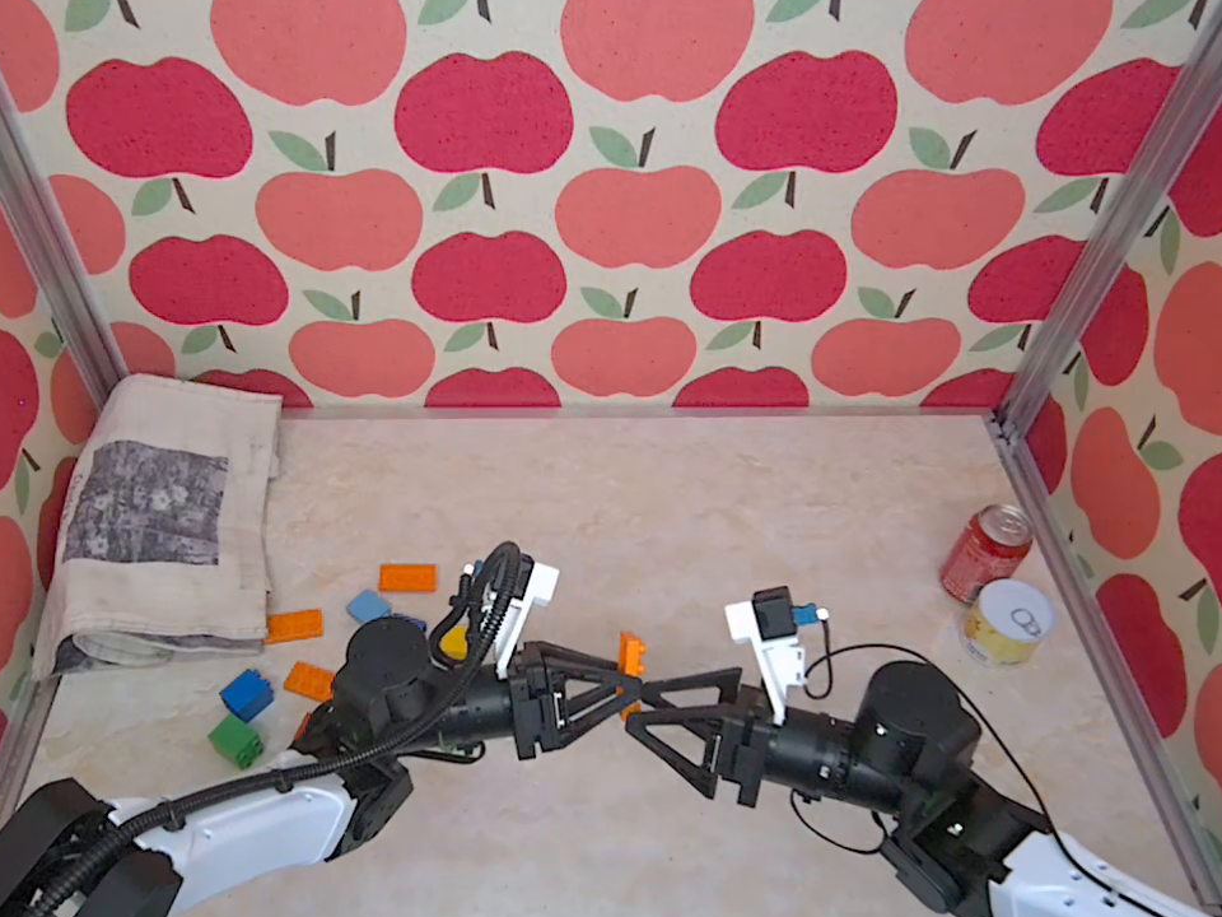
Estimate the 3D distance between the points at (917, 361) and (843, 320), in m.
0.131
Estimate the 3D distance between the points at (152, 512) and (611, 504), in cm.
53.8
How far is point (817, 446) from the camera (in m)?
1.212
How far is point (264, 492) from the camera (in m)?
1.143
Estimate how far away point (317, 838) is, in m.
0.611
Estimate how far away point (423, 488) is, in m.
1.166
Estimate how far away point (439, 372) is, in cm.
123.9
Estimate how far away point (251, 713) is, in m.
0.955
